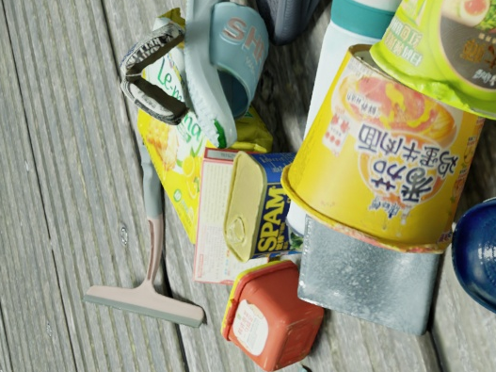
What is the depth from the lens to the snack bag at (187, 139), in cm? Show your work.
Opposite edges: (175, 8), (191, 242)
Real size parallel to the image plane ≈ 25.9 cm
Apparent size = √((191 − 175)² + (242 − 8)²) = 235 px
Focal length ≈ 860 px
Distance = focal length × real size / apparent size = 860 × 25.9 / 235 = 94.8 cm
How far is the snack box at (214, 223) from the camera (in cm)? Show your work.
Opposite edges: (224, 149), (213, 283)
Real size parallel to the image plane ≈ 13.7 cm
Apparent size = √((224 − 213)² + (283 − 149)²) = 134 px
Distance = focal length × real size / apparent size = 860 × 13.7 / 134 = 87.9 cm
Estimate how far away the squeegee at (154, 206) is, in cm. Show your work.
Opposite edges: (140, 141), (140, 314)
Real size parallel to the image plane ≈ 22.9 cm
Apparent size = 314 − 141 = 173 px
Distance = focal length × real size / apparent size = 860 × 22.9 / 173 = 113.8 cm
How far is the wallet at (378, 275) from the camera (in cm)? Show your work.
Opposite edges: (300, 258), (434, 297)
Real size parallel to the image plane ≈ 11.6 cm
Apparent size = √((434 − 300)² + (297 − 258)²) = 140 px
Distance = focal length × real size / apparent size = 860 × 11.6 / 140 = 71.3 cm
